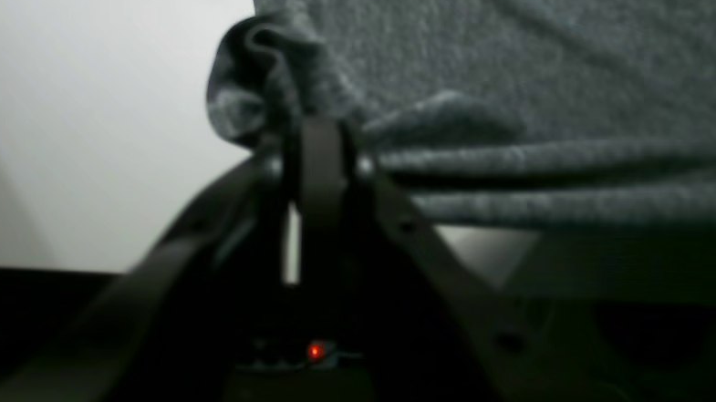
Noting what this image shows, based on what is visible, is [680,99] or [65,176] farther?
[680,99]

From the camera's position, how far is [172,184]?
23.7 cm

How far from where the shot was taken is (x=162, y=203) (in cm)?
23.5

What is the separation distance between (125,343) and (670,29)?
0.346 metres

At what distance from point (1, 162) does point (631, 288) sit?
32.4 centimetres

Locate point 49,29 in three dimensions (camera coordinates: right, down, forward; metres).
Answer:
(-0.158, -0.088, 0.235)

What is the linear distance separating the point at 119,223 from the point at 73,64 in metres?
0.086

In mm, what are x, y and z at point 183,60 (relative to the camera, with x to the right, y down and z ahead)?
(-90, -73, 246)

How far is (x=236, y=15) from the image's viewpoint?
254 millimetres

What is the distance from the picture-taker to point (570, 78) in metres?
0.287

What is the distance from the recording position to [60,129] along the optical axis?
0.230m

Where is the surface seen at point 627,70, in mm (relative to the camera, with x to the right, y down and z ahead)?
(151, -74, 296)

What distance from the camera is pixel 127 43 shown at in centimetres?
24.1

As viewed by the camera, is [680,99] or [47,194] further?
[680,99]

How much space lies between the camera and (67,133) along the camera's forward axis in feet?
0.755

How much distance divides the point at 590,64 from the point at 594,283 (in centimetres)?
12.2

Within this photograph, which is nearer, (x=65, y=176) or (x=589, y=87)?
(x=65, y=176)

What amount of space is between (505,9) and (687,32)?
0.113 meters

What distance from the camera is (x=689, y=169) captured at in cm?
27.7

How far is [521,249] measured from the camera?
0.851 ft
